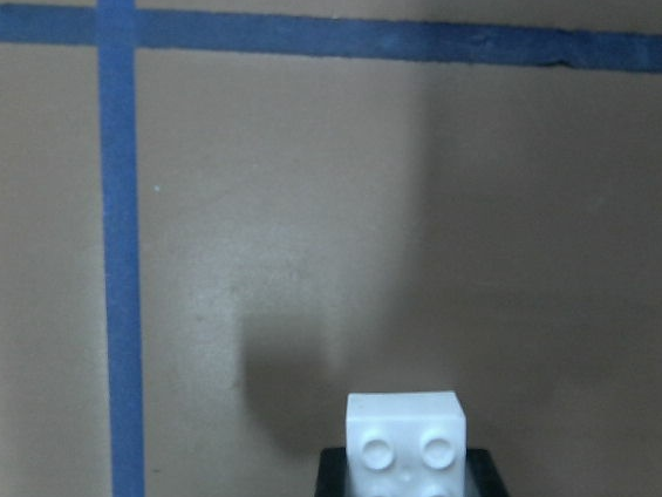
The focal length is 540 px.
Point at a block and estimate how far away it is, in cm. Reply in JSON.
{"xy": [405, 436], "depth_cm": 15.1}
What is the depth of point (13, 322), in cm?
16.8
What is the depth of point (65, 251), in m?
0.165
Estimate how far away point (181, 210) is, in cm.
16.4
